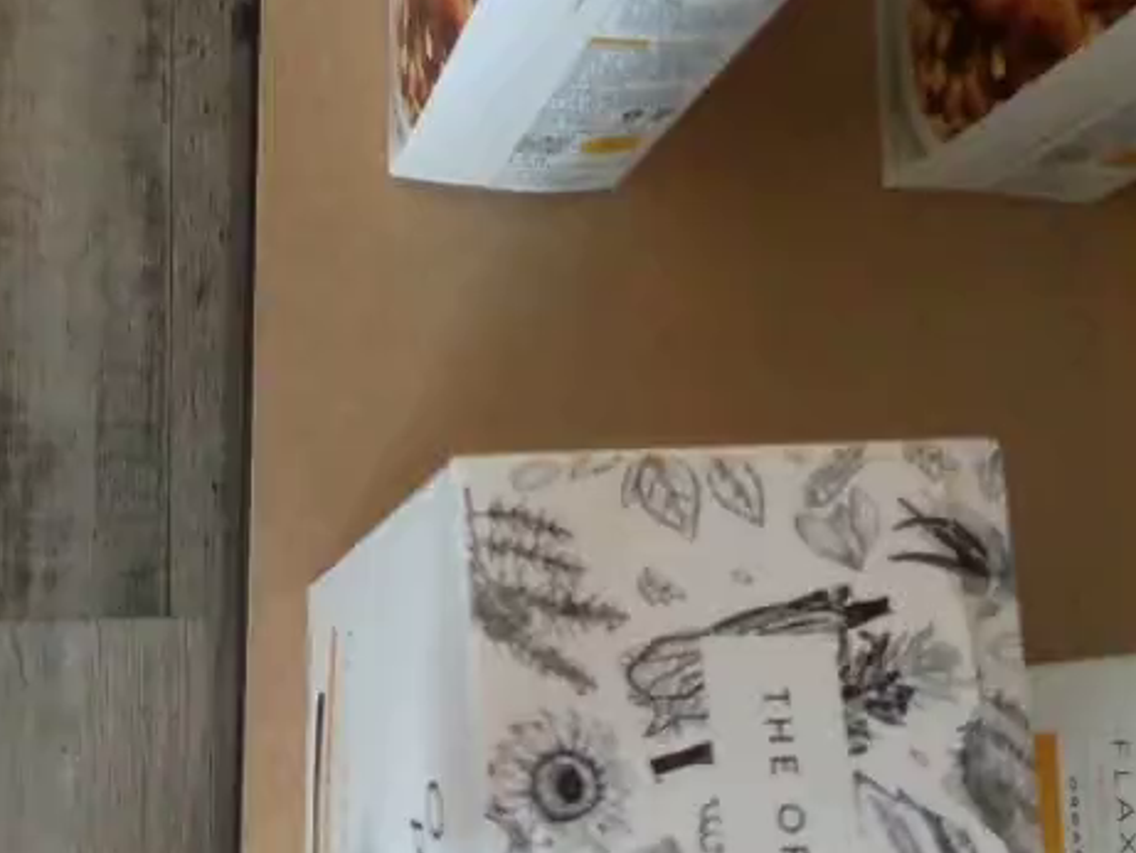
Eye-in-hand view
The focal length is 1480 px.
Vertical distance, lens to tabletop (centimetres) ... 34.1
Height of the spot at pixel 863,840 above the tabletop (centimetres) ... 18.7
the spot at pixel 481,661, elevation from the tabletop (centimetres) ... 18.2
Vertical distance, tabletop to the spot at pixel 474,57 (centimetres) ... 7.4
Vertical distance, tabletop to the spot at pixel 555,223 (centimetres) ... 0.0
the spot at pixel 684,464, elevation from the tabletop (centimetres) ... 18.3
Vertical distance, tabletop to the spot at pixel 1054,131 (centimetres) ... 4.4
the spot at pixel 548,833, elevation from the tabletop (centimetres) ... 18.4
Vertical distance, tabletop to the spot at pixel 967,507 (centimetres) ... 18.3
